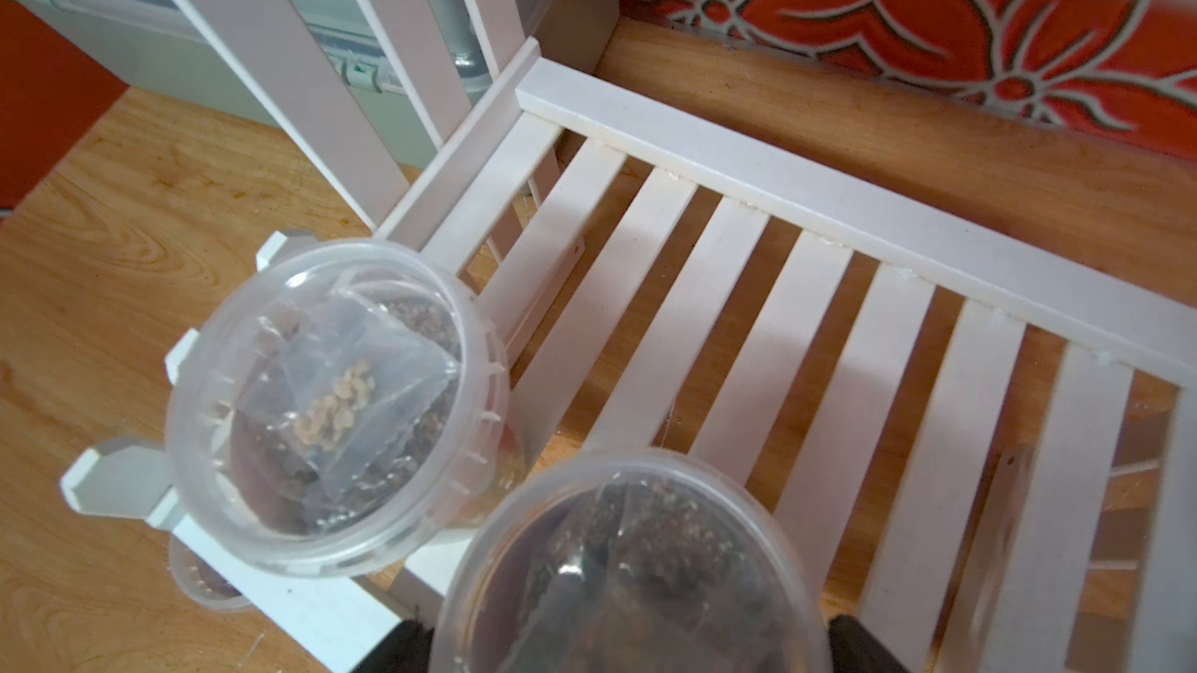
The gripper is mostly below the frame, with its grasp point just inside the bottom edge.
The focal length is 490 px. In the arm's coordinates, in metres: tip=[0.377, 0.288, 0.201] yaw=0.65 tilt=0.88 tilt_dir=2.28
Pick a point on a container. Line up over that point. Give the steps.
Container: at (633, 658)
Going straight down, the gripper lands at: (628, 646)
Gap right in the picture ≈ 0.002 m
Gap up in the picture ≈ 0.000 m
Picture right, in the arm's axes = (cos(yaw), sin(yaw)) = (cos(0.65), sin(0.65)) = (0.796, 0.605)
Picture up, in the arm's axes = (-sin(yaw), cos(yaw)) = (-0.605, 0.796)
Move = gap right × picture right + gap up × picture up = 0.002 × (0.796, 0.605) + 0.000 × (-0.605, 0.796) = (0.002, 0.001) m
New position = tip + move = (0.377, 0.288) + (0.002, 0.001) = (0.379, 0.289) m
Distance to move = √(0.002² + 0.001²) = 0.002 m
Lined up before the move (within 0.02 m)? 0.002 < 0.02, so yes
